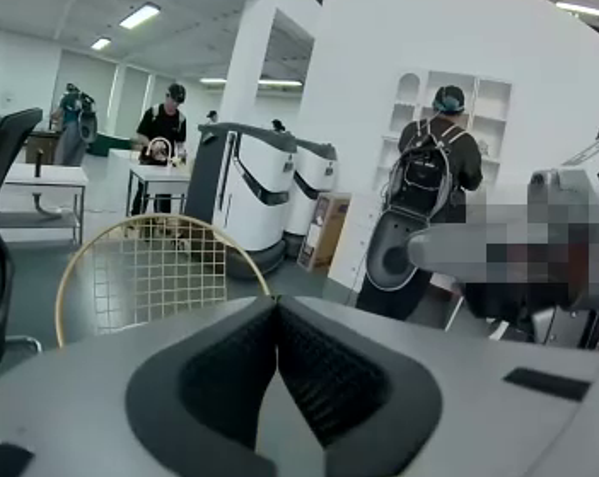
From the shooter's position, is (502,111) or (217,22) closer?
(502,111)

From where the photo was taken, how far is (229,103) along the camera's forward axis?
6.743ft

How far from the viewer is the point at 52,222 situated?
54.78 inches

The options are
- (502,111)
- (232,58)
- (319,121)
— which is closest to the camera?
(502,111)

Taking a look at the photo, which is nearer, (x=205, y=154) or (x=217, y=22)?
(x=205, y=154)

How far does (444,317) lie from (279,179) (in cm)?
164.6

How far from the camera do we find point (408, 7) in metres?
1.734

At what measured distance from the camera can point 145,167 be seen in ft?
7.170

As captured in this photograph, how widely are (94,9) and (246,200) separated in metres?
4.221

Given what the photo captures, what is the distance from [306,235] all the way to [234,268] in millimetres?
728

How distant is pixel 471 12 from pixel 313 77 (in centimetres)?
173.0

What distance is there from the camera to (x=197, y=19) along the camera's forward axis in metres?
2.581

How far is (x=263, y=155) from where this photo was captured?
5.154ft

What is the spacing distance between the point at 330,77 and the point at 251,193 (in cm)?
171.3

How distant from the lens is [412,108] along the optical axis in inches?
75.24

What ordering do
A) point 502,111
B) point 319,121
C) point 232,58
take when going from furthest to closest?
point 319,121 > point 232,58 > point 502,111

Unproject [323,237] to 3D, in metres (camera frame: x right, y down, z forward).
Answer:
(0.196, -0.005, 2.148)

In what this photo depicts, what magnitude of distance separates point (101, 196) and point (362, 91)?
11.742 feet

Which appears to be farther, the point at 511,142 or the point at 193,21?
the point at 193,21

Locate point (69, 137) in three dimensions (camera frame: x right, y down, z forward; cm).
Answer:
(-310.5, -118.9, 249.5)

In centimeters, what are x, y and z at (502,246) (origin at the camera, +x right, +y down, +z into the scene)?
(13.7, 1.2, 15.7)

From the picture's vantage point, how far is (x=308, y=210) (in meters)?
2.225

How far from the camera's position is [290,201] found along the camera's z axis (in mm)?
2213
